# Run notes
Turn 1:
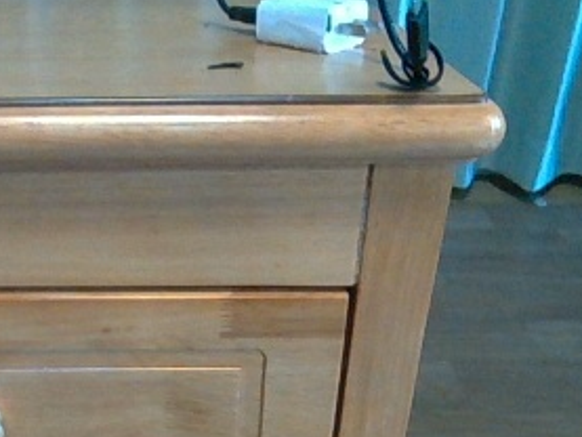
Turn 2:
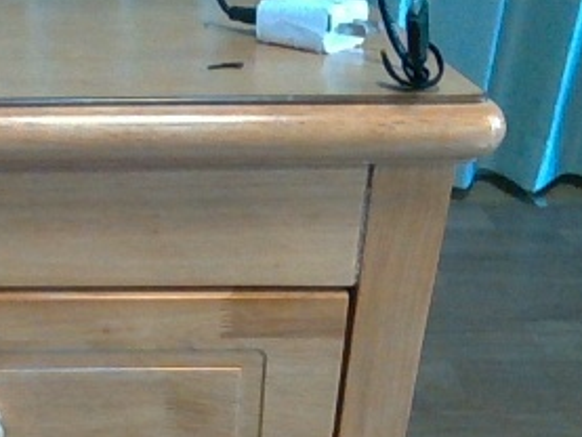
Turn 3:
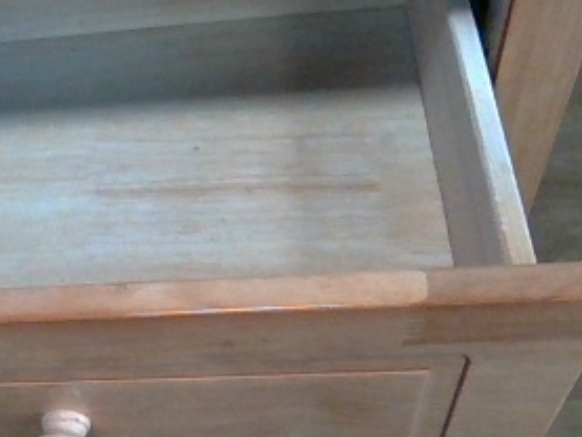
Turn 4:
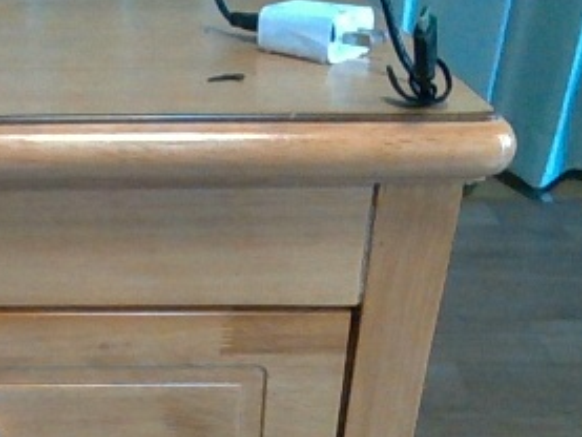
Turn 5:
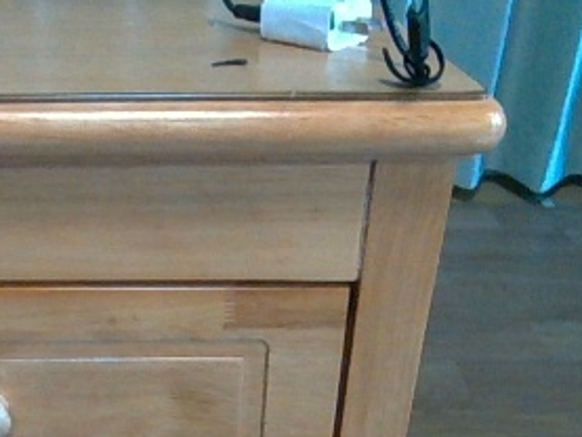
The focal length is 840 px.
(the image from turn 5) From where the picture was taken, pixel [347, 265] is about 41 centimetres away.
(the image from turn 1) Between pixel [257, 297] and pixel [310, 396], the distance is 7 centimetres.
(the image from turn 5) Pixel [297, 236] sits 40 centimetres from the camera.
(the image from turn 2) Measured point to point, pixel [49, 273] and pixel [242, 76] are 13 centimetres apart.
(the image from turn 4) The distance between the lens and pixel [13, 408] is 40 centimetres.
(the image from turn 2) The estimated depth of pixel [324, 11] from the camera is 45 centimetres.
